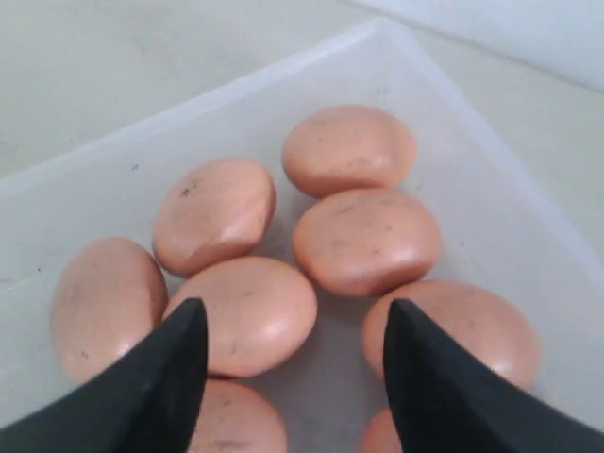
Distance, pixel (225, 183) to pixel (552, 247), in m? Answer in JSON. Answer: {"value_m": 0.138}
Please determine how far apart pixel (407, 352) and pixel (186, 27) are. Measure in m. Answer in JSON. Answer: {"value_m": 0.262}
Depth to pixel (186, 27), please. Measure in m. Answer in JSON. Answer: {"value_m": 0.296}
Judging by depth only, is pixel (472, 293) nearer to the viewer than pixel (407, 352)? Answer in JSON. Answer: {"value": false}
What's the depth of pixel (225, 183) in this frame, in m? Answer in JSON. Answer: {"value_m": 0.179}
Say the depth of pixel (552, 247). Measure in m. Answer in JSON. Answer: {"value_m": 0.197}
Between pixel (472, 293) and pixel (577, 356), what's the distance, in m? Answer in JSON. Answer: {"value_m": 0.064}
